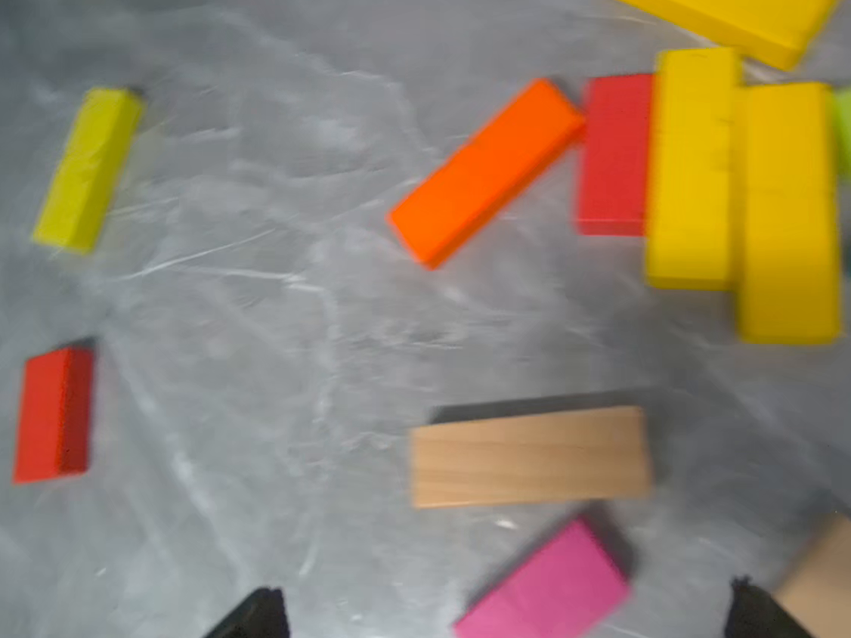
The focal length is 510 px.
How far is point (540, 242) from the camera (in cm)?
22.0
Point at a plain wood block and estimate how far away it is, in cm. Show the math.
Pixel: (530, 454)
Edge pixels: (412, 463), (646, 451)
Apparent size = √((646 − 412)² + (463 − 451)²) = 234 px
Physical size ≈ 8.8 cm
Distance = focal length × physical size / apparent size = 510 × 8.8 / 234 = 19.2 cm
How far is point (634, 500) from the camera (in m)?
0.189
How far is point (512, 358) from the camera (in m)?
0.212
